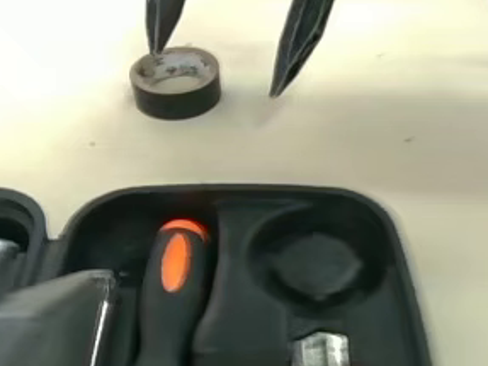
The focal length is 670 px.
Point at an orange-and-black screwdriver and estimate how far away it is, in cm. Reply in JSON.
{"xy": [174, 288], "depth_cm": 26.0}
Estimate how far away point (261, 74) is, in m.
0.411
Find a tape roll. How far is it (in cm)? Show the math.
Position in the image: (177, 80)
Edge pixels: (131, 83), (218, 83)
Size in the image = 218 − 131 = 87 px
True size ≈ 5.0 cm
Depth = focal length × true size ÷ size in the image = 670 × 5.0 ÷ 87 = 38.5 cm
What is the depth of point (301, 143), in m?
0.363
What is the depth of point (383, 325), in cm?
24.8
